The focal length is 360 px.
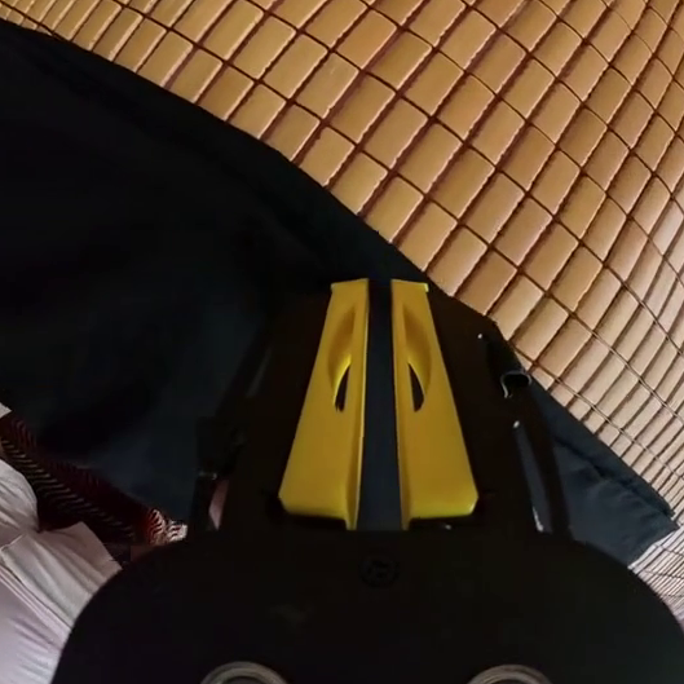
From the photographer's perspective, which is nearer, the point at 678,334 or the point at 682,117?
the point at 682,117

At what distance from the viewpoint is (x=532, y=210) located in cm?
16.1

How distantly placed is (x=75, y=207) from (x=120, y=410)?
119 millimetres

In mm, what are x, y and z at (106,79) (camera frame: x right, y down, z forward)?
(-132, -132, 139)

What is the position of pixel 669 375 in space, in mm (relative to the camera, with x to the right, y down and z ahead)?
(230, 34, 192)

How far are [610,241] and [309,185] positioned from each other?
0.556ft

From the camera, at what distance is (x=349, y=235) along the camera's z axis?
0.168 metres

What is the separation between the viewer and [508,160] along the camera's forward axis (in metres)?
0.154

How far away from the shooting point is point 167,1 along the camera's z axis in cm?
12.6

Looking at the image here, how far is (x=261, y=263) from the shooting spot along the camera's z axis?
0.175 m

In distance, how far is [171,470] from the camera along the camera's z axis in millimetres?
217

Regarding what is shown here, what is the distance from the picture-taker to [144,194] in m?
0.162

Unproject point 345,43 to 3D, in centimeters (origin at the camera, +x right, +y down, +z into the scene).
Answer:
(-0.2, -14.4, 13.9)

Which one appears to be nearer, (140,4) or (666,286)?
(140,4)

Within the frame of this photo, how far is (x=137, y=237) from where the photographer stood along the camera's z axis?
0.169m

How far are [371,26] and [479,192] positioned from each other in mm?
102

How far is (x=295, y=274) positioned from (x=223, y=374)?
0.068 meters

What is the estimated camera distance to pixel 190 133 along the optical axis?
0.502 ft

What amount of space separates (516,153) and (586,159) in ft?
0.146
